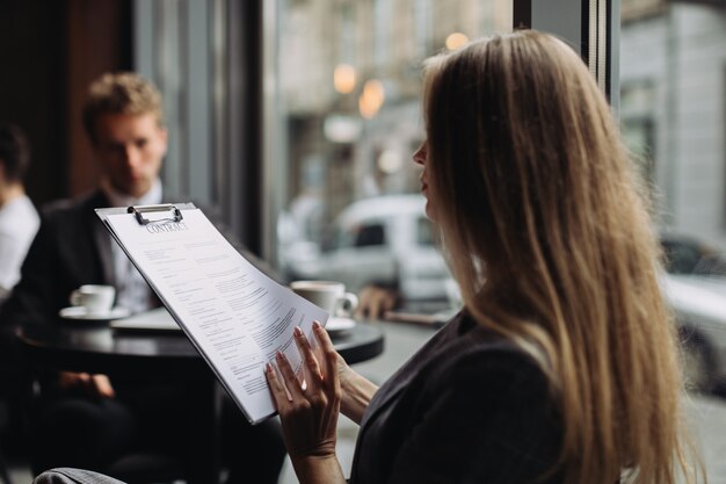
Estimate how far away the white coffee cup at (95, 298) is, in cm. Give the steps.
Endpoints: (70, 299), (115, 299)
True size ≈ 11.0 cm
Size in pixels = 115 − 70 = 45 px
Focal length ≈ 800 px
Distance from the camera = focal length × true size / size in pixels = 800 × 11.0 / 45 = 195.6 cm
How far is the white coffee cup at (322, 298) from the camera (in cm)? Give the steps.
Endpoints: (297, 280), (351, 316)
True size ≈ 14.2 cm
Size in pixels = √((351 − 297)² + (316 − 280)²) = 65 px
Distance from the camera = focal length × true size / size in pixels = 800 × 14.2 / 65 = 174.8 cm
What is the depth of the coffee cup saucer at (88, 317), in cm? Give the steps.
Endpoints: (58, 313), (131, 314)
True size ≈ 17.6 cm
Size in pixels = √((131 − 58)² + (314 − 313)²) = 73 px
Distance from the camera = focal length × true size / size in pixels = 800 × 17.6 / 73 = 192.9 cm
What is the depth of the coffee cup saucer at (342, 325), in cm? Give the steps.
Endpoints: (325, 325), (355, 326)
True size ≈ 6.5 cm
Size in pixels = √((355 − 325)² + (326 − 325)²) = 30 px
Distance from the camera = focal length × true size / size in pixels = 800 × 6.5 / 30 = 173.3 cm
